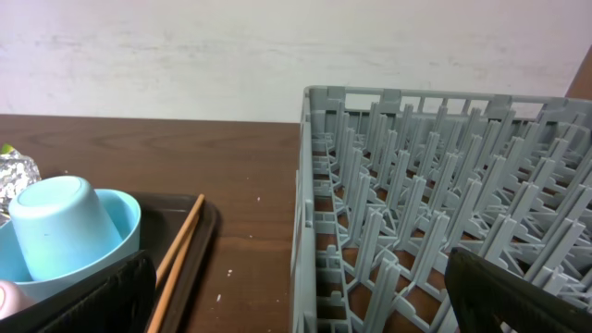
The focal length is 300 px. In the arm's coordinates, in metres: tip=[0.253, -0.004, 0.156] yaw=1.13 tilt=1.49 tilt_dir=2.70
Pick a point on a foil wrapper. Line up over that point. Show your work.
Foil wrapper: at (19, 170)
Spot straight below the gripper: below the image
Gap right in the image ≈ -0.327 m
Gap up in the image ≈ 0.237 m
Image right, in the arm's axes = (cos(yaw), sin(yaw)) = (cos(1.13), sin(1.13)) = (0.427, 0.904)
Image up, in the arm's axes = (-sin(yaw), cos(yaw)) = (-0.904, 0.427)
Move = gap right × image right + gap up × image up = -0.327 × (0.427, 0.904) + 0.237 × (-0.904, 0.427) = (-0.354, -0.194) m
New position = tip + move = (0.253, -0.004) + (-0.354, -0.194) = (-0.101, -0.198) m
Length of the move = √((-0.354)² + (-0.194)²) = 0.404 m
Lined up to begin with (within 0.02 m)? 0.404 ≥ 0.02, so no
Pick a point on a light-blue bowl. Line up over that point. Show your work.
Light-blue bowl: at (120, 203)
Spot straight below the gripper: below the image
Gap right in the image ≈ -0.180 m
Gap up in the image ≈ 0.184 m
Image right, in the arm's axes = (cos(yaw), sin(yaw)) = (cos(1.13), sin(1.13)) = (0.427, 0.904)
Image up, in the arm's axes = (-sin(yaw), cos(yaw)) = (-0.904, 0.427)
Move = gap right × image right + gap up × image up = -0.180 × (0.427, 0.904) + 0.184 × (-0.904, 0.427) = (-0.243, -0.084) m
New position = tip + move = (0.253, -0.004) + (-0.243, -0.084) = (0.010, -0.088) m
Length of the move = √((-0.243)² + (-0.084)²) = 0.257 m
Lined up to begin with (within 0.02 m)? 0.257 ≥ 0.02, so no
